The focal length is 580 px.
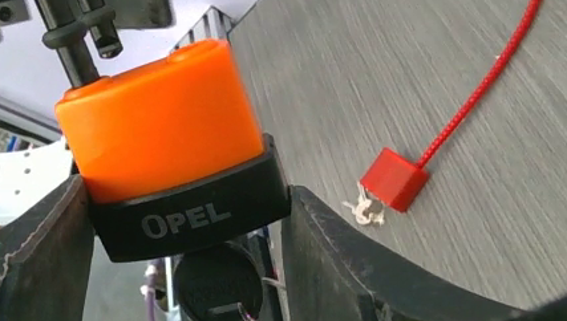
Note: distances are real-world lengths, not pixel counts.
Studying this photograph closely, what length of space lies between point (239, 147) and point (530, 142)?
26.7 cm

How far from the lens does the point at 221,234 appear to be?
0.13 m

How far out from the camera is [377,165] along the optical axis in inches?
15.61

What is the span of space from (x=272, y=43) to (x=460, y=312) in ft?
1.74

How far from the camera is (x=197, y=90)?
12.0 cm

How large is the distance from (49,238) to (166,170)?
32 millimetres

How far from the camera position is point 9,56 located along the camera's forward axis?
0.69 metres

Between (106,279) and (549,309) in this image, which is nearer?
(549,309)

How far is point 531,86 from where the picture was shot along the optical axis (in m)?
0.36

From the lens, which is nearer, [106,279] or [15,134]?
[106,279]

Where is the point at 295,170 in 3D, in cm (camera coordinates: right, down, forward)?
(0.8, 0.8, 48.6)

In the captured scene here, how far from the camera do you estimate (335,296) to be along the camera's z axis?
8.6 cm

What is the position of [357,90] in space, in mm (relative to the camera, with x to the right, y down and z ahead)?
(57, -56, 468)

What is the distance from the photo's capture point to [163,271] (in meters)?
0.57

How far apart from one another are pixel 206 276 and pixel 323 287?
0.163ft

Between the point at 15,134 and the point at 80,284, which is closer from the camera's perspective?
the point at 80,284

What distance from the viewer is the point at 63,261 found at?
0.10 metres

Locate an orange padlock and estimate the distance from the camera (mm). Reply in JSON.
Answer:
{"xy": [160, 133], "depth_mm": 121}
